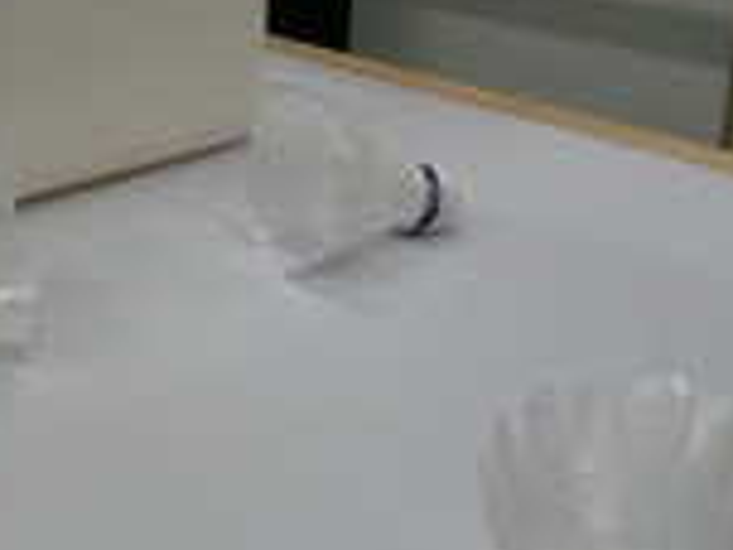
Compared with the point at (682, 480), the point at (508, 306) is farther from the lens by 16.3cm.
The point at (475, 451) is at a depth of 27.6cm.
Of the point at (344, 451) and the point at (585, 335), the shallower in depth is the point at (344, 451).
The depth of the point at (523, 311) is 34.9cm.
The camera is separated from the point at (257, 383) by 30.3cm.
